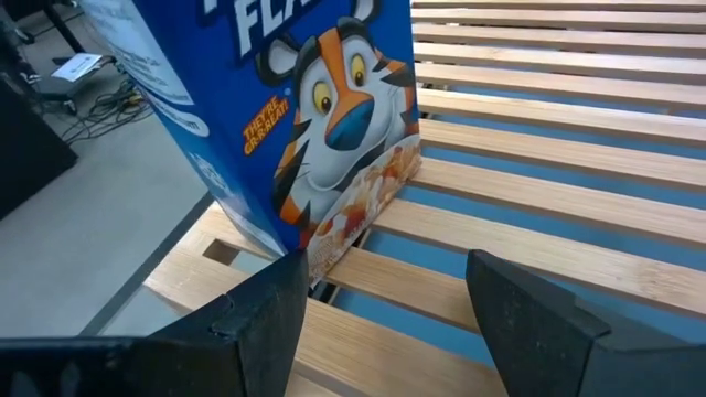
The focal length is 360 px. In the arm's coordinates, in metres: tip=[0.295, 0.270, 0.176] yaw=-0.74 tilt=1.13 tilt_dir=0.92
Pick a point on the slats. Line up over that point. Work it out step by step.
Slats: at (388, 280)
Where the gripper would land: (394, 290)
Error right in the picture ≈ -0.002 m
Error up in the picture ≈ 0.004 m
Picture right, in the arm's axes = (cos(yaw), sin(yaw)) = (cos(-0.74), sin(-0.74)) = (0.738, -0.674)
Picture up, in the arm's axes = (-sin(yaw), cos(yaw)) = (0.674, 0.738)
Move = error right * picture right + error up * picture up = -0.002 * (0.738, -0.674) + 0.004 * (0.674, 0.738) = (0.001, 0.004) m
Target = tip + move = (0.295, 0.270) + (0.001, 0.004) = (0.296, 0.274) m
Length of the move = sqrt(0.001^2 + 0.004^2) = 0.004 m
Lined up before the move (within 0.02 m)? 0.004 < 0.02, so yes
